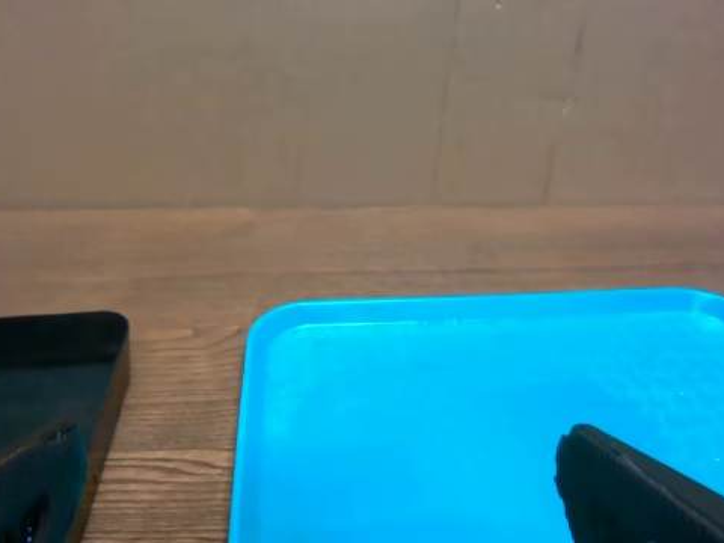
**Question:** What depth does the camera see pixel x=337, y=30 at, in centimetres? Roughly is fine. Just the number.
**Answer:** 52

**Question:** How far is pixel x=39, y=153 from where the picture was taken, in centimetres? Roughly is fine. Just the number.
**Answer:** 55

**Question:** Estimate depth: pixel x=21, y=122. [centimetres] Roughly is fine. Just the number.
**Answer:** 53

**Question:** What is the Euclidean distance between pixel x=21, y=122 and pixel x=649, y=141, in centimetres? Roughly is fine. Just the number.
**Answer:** 75

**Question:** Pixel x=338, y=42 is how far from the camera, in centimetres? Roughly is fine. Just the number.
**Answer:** 53

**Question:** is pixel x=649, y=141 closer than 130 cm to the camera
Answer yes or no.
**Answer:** Yes.

